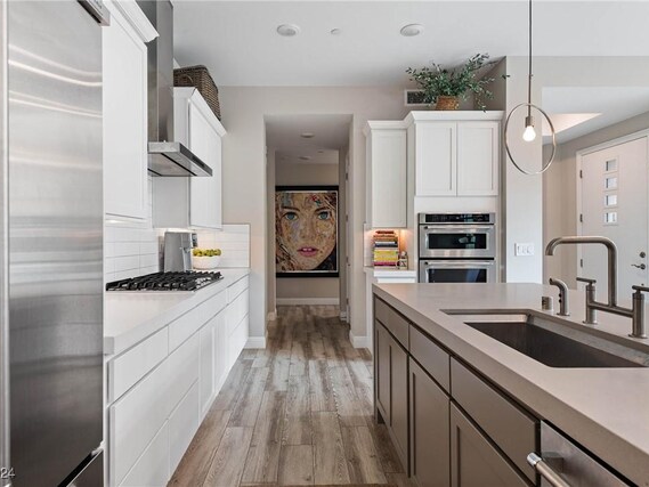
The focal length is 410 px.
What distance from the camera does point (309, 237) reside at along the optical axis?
7.65m

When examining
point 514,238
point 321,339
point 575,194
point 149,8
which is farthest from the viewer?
point 575,194

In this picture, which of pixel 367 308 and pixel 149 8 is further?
pixel 367 308

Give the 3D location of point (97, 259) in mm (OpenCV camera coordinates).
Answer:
(-665, 47, 1190)

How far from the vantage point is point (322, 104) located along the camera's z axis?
178 inches

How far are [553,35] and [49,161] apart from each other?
400cm

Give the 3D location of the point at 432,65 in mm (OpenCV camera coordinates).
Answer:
(1053, -1733, 4027)

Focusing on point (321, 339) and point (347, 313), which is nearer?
point (321, 339)

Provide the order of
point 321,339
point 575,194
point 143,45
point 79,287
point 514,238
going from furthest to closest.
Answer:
point 575,194
point 321,339
point 514,238
point 143,45
point 79,287

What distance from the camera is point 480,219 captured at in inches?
156

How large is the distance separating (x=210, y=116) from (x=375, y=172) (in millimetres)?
1745

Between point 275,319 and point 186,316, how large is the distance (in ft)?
13.7

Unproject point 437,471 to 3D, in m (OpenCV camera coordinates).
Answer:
(0.39, 0.79, 1.42)

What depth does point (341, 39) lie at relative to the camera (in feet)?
11.4

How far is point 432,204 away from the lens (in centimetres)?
402

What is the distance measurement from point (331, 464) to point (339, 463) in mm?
44

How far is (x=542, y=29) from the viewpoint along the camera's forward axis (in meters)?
3.41

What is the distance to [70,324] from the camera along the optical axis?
1042mm

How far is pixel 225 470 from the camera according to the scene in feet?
6.94

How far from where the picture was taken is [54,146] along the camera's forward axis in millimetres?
983

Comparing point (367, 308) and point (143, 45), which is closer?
point (143, 45)

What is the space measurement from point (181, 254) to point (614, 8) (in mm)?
3889

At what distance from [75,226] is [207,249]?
336 centimetres
